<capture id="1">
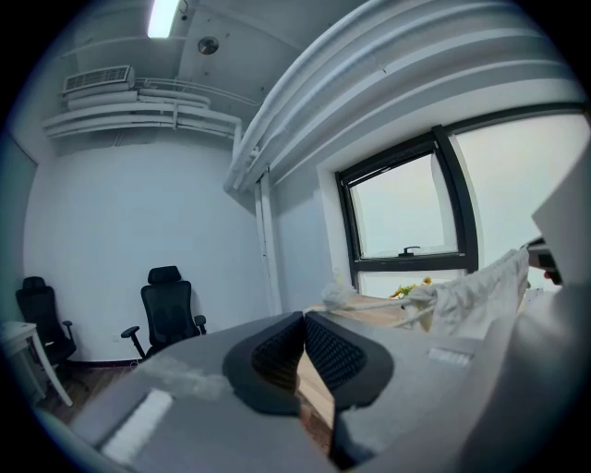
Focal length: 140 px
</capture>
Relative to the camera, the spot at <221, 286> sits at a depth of 146 cm.
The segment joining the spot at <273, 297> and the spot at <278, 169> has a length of 141 cm.
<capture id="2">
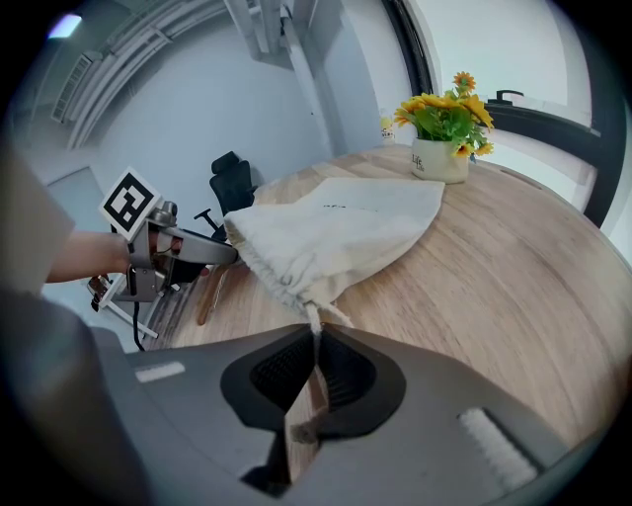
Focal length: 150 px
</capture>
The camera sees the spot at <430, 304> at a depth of 9 cm.
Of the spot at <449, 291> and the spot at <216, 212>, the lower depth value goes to the spot at <449, 291>.
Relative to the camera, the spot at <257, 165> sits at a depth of 155 cm.
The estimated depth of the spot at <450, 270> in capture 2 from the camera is 10 cm.
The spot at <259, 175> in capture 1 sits 139 cm from the camera.
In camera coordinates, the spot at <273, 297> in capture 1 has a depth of 141 cm.
